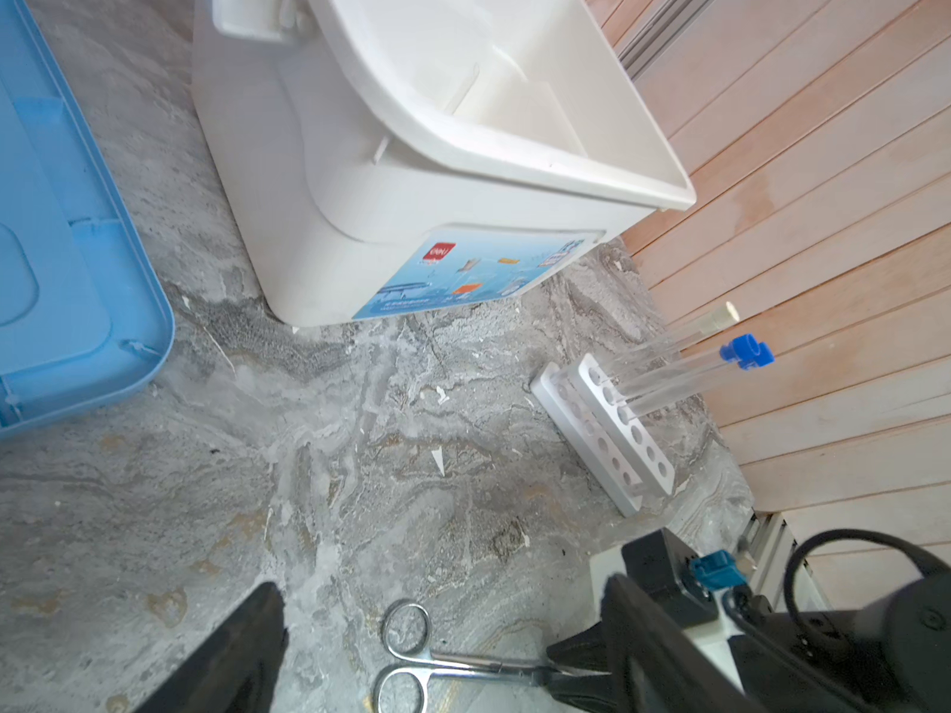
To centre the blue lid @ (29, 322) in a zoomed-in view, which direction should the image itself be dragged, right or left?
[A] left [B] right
B
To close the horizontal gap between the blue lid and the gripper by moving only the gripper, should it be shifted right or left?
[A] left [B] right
A
